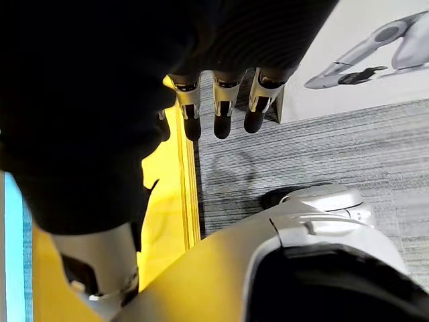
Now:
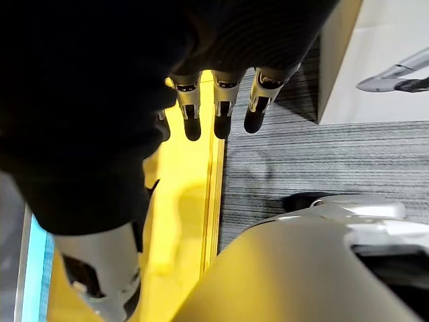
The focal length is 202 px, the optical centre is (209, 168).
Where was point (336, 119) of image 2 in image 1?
[293, 116]
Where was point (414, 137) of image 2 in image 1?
[366, 124]
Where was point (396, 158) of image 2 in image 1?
[353, 145]
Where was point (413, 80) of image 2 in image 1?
[353, 74]
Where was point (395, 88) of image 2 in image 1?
[338, 82]
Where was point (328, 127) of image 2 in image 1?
[289, 124]
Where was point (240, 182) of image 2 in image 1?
[217, 188]
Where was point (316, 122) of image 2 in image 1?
[277, 121]
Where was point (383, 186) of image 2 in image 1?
[346, 172]
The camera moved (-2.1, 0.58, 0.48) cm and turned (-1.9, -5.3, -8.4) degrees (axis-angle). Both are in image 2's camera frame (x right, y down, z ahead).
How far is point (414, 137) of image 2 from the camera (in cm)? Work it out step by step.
In image 1: (366, 124)
Lens distortion: small
Without the rotation = (366, 124) rotated by (1.9, 5.3, 8.4) degrees = (405, 140)
Disparity in x = 405 - 414 = -9 px, too small to triangulate
Depth by eye ≈ 45.0 cm
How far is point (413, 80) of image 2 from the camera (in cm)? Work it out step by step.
In image 1: (353, 74)
Lens distortion: too large to triangulate
Depth by eye ≈ 30.3 cm
